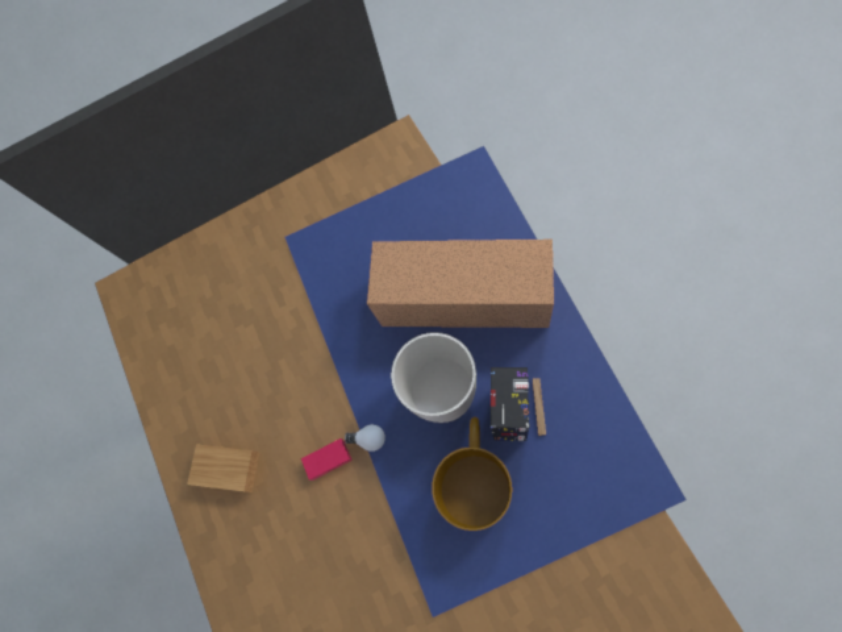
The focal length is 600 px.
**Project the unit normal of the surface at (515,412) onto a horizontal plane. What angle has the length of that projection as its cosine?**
Around 90 degrees

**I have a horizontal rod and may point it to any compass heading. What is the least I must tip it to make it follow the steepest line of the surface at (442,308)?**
Around 88 degrees

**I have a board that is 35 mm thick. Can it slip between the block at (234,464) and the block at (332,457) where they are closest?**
Yes

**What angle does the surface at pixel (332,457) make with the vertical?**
Around 89 degrees

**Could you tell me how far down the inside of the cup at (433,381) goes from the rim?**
Around 85 mm

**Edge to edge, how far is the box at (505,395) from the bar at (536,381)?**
Around 10 mm

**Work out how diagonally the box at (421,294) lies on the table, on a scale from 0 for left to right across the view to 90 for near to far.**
Around 3 degrees

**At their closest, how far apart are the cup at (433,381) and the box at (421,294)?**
Around 36 mm

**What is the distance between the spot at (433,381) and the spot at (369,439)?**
Around 107 mm

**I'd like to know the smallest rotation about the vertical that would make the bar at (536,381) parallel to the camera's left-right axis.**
Around 87 degrees

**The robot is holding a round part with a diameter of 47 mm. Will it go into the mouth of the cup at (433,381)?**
Yes

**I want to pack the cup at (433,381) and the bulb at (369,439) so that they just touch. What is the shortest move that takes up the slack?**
Around 45 mm

